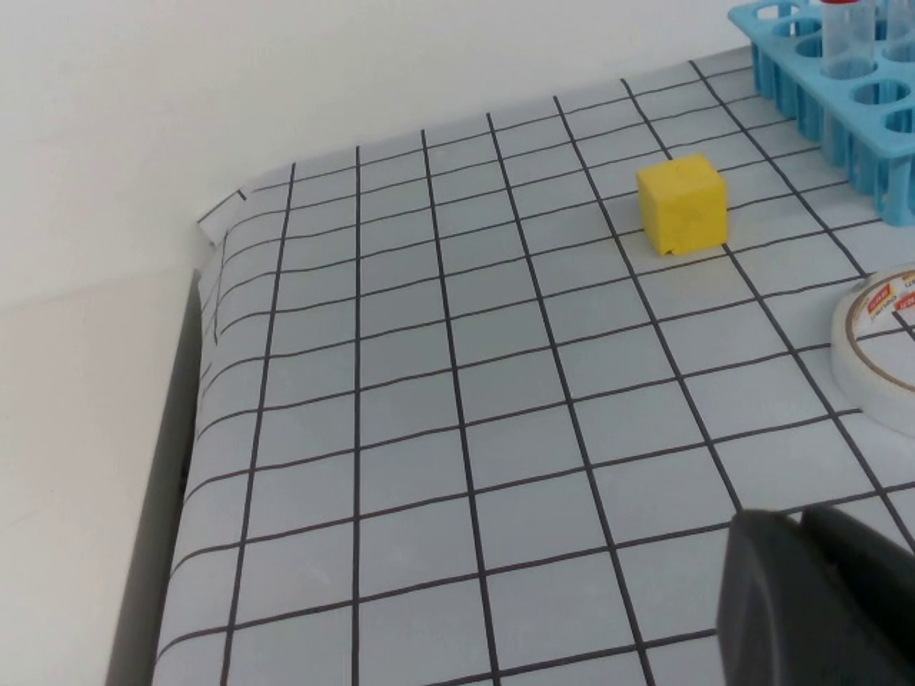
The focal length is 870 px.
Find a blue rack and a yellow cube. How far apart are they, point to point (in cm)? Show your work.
Blue rack: at (859, 117), depth ≈ 42.5 cm
Yellow cube: at (681, 192), depth ≈ 44.6 cm
Gap in the image plane ≈ 8.7 cm
Depth gap = 44.6 - 42.5 = 2.1 cm
Total distance = √(gap in the image plane² + depth gap²) = √(8.7² + 2.1²) = 8.9 cm
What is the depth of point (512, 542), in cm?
34.2
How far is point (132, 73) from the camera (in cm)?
60.8
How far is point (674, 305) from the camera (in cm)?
43.6
